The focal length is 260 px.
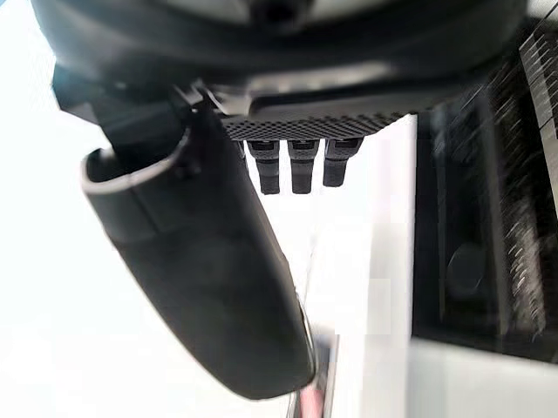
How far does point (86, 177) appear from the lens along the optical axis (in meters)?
0.05

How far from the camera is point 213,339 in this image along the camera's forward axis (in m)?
0.07

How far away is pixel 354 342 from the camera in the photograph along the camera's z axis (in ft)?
0.73

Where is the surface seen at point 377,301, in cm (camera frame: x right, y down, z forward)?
(8.3, 7.9, 23.2)

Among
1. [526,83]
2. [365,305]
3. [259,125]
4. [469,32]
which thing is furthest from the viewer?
[526,83]

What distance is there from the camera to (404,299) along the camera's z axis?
245 mm

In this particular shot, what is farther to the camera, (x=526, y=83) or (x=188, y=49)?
(x=526, y=83)

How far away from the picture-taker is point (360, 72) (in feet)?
0.15

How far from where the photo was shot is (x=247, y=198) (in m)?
0.06

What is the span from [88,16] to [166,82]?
0.01m

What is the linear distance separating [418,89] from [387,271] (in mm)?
222

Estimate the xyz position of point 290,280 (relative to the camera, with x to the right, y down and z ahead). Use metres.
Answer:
(0.002, 0.020, 0.074)

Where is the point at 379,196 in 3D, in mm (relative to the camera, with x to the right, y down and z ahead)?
(97, -16, 264)

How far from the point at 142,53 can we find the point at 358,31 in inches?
1.40

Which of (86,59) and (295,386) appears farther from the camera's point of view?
(295,386)

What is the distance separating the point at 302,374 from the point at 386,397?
0.609ft

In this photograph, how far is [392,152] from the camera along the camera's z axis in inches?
11.28

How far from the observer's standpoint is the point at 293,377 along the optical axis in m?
0.08

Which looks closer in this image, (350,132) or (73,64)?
(73,64)

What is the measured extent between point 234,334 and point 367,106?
0.06 metres

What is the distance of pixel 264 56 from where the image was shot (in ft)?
0.14

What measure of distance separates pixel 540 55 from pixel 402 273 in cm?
46.7

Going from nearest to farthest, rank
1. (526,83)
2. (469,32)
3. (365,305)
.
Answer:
(469,32), (365,305), (526,83)
